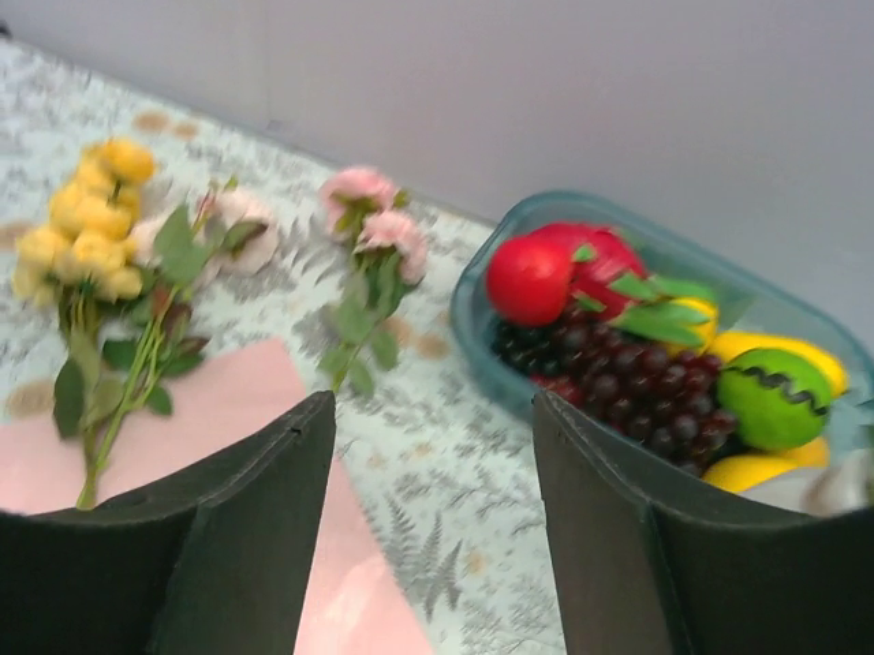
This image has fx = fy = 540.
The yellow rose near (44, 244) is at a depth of 42.1 cm.
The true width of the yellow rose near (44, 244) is 3.4 cm.
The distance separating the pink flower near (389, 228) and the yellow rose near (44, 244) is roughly 28.0 cm.
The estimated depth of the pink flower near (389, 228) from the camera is 49.7 cm.
